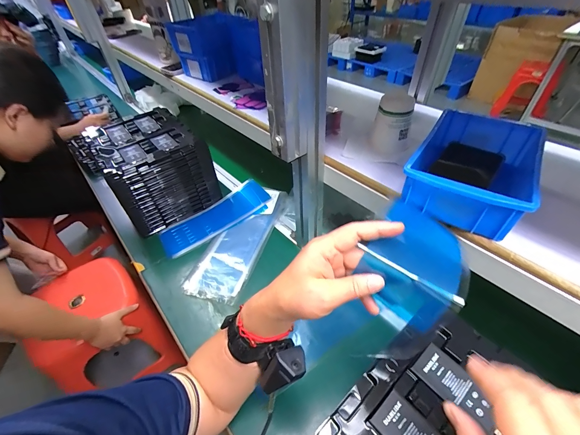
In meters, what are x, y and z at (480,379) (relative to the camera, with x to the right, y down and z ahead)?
(0.128, 0.109, 0.185)

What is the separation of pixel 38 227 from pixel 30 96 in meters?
0.824

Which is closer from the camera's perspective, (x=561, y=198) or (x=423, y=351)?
(x=423, y=351)

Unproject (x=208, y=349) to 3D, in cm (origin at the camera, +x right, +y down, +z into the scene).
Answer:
(-10.5, 16.9, 35.2)

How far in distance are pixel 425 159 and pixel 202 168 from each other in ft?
1.571

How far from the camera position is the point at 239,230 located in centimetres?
64.3

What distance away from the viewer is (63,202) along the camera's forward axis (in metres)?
0.985

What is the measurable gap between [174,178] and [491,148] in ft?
1.961

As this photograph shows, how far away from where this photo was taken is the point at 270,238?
2.130 ft

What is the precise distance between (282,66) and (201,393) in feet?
1.349

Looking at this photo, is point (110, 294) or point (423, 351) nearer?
point (423, 351)

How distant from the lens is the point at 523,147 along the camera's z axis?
0.393 meters

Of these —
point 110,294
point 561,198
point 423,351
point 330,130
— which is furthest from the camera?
point 110,294

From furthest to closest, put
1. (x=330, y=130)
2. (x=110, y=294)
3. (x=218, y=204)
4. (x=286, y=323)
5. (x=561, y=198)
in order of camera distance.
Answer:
(x=110, y=294), (x=218, y=204), (x=330, y=130), (x=561, y=198), (x=286, y=323)

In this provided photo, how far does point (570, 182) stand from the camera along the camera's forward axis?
422 millimetres

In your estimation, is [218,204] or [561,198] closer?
[561,198]

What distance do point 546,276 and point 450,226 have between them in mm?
102

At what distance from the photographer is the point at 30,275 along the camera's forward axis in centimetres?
83.7

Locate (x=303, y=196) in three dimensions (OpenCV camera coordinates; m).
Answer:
(0.025, -0.038, 0.508)

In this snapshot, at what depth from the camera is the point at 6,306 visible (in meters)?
0.562

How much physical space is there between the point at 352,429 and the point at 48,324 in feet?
2.334

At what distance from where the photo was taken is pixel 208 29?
66.7cm

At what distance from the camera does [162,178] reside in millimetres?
597
